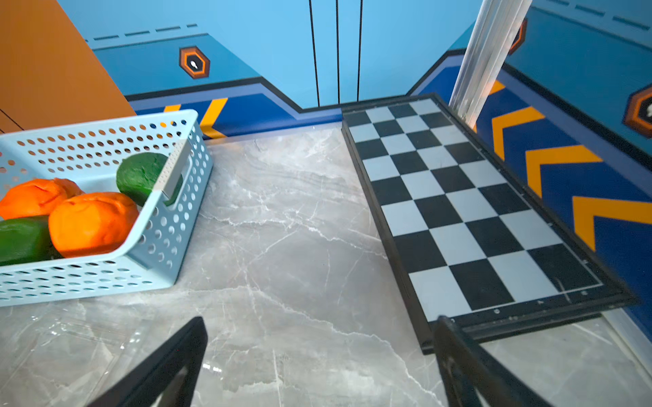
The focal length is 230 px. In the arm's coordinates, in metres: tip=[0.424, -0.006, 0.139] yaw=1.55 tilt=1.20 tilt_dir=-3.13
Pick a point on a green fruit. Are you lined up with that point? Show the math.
Green fruit: pixel (141, 167)
Spot straight below the gripper: (334, 374)
Gap right in the picture ~ -0.232 m
Gap up in the picture ~ 0.192 m
Picture right, in the arm's axes = (cos(yaw), sin(yaw)) = (cos(1.55), sin(1.55)) = (0.021, 1.000)
Picture up, in the arm's axes = (-sin(yaw), cos(yaw)) = (-1.000, 0.021)
Move = gap right * picture right + gap up * picture up = -0.232 * (0.021, 1.000) + 0.192 * (-1.000, 0.021) = (-0.197, -0.228) m
New position = tip + move = (0.424, -0.006) + (-0.197, -0.228) = (0.227, -0.234) m
Length of the move = sqrt((-0.197)**2 + (-0.228)**2) = 0.301 m
Lined up (within 0.02 m)? 0.301 >= 0.02, so no
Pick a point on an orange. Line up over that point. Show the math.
Orange: pixel (91, 221)
Spot straight below the gripper: (334, 374)
Gap right in the picture ~ -0.243 m
Gap up in the picture ~ 0.115 m
Picture right, in the arm's axes = (cos(yaw), sin(yaw)) = (cos(1.55), sin(1.55)) = (0.021, 1.000)
Picture up, in the arm's axes = (-sin(yaw), cos(yaw)) = (-1.000, 0.021)
Move = gap right * picture right + gap up * picture up = -0.243 * (0.021, 1.000) + 0.115 * (-1.000, 0.021) = (-0.120, -0.241) m
New position = tip + move = (0.424, -0.006) + (-0.120, -0.241) = (0.304, -0.247) m
Length of the move = sqrt((-0.120)**2 + (-0.241)**2) = 0.269 m
Already lined up (within 0.02 m)? 0.269 >= 0.02, so no
